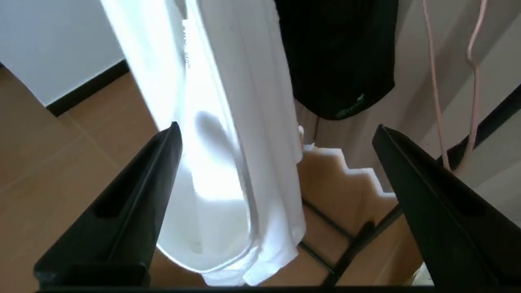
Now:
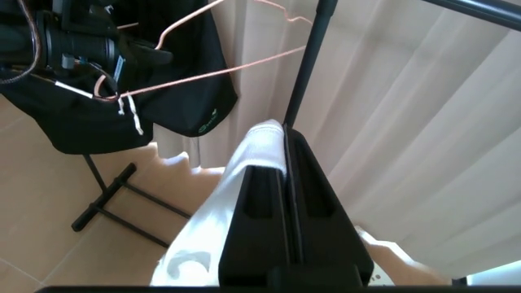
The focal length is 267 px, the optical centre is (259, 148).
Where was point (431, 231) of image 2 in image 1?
out of view
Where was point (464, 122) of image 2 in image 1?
out of view
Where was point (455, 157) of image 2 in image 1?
out of view
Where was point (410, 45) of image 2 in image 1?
out of view
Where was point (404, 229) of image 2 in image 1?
out of view
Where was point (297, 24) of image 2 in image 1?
out of view
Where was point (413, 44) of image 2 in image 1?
out of view
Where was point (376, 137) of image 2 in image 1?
out of view
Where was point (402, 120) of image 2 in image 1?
out of view
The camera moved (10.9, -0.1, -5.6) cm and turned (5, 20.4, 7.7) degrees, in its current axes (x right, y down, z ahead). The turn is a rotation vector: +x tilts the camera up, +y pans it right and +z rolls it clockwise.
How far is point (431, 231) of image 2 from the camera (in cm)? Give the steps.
In image 1: out of view, so can't triangulate
Depth by eye ≈ 109.4 cm
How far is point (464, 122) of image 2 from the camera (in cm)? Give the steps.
In image 1: out of view, so can't triangulate
Depth by eye ≈ 71.9 cm
